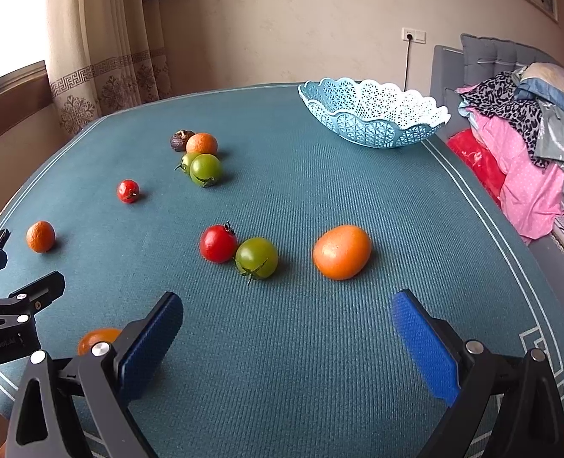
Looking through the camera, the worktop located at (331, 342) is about 0.148 m away.
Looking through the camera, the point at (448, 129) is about 1.318 m away.
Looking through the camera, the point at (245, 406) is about 0.121 m away.
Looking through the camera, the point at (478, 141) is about 1.093 m away.
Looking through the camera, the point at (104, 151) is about 0.379 m away.
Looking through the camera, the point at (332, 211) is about 0.231 m away.
